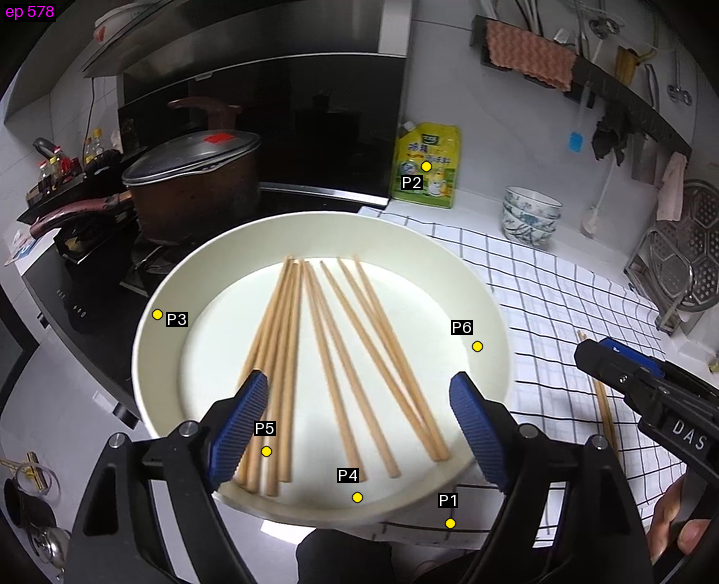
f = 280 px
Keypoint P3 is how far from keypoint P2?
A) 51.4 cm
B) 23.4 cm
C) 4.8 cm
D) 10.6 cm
A) 51.4 cm
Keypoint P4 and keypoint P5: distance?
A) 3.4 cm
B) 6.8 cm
B) 6.8 cm
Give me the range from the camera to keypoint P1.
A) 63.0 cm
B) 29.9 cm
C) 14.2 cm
C) 14.2 cm
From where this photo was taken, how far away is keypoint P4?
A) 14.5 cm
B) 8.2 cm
A) 14.5 cm
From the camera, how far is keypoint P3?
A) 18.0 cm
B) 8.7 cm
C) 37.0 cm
A) 18.0 cm
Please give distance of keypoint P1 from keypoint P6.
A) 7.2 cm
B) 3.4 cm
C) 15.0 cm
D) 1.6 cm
C) 15.0 cm
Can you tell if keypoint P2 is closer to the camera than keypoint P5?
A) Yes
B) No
B) No
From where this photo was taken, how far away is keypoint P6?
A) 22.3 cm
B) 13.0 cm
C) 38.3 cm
A) 22.3 cm
